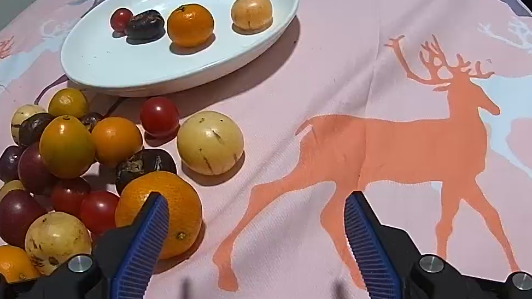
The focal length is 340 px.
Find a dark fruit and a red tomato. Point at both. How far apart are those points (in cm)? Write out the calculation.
Dark fruit: at (147, 159), depth ≈ 19.9 cm
Red tomato: at (160, 115), depth ≈ 23.1 cm
Gap across the image ≈ 2.7 cm
Depth gap = 23.1 - 19.9 = 3.2 cm
Straight-line distance = √(gap across the image² + depth gap²) = √(2.7² + 3.2²) = 4.2 cm
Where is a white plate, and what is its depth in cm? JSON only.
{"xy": [99, 61], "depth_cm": 32.8}
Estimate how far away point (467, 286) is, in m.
0.066
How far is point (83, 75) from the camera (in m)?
0.288
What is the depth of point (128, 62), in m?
0.319
